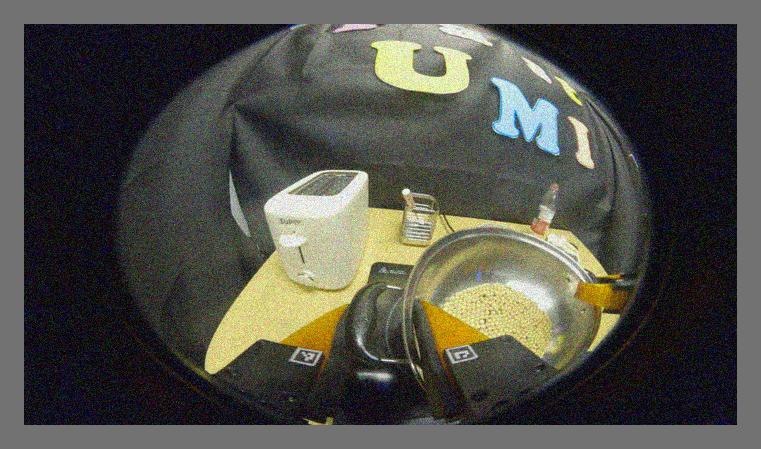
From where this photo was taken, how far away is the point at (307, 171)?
Around 0.514 metres
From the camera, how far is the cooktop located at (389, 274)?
Around 0.255 metres
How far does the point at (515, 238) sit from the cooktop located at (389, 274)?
Around 0.205 metres
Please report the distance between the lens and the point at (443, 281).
Around 0.209 metres
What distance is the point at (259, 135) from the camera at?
Around 0.420 metres
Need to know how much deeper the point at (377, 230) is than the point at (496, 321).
Around 0.309 metres
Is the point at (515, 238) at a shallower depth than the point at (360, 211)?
Yes
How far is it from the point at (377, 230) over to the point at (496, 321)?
Around 0.367 metres
